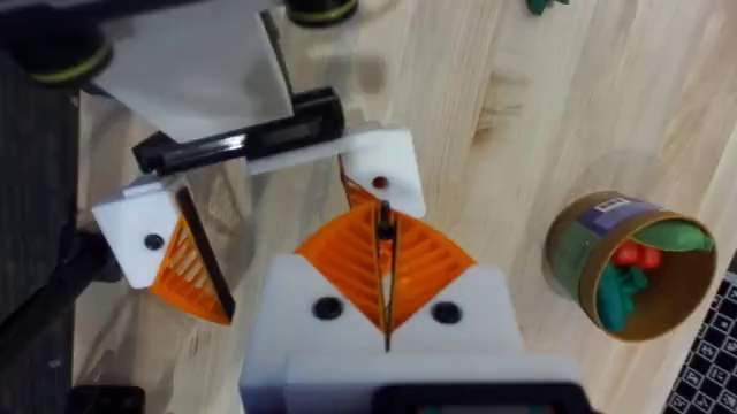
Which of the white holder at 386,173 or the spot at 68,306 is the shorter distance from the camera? The white holder at 386,173.
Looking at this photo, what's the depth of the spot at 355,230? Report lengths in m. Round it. 0.18 m.
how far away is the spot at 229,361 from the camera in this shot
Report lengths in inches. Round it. 18 in.
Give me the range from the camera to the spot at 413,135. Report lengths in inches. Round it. 17 in.
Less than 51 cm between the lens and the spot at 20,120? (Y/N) N.
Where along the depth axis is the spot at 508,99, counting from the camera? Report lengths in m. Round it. 0.43 m.
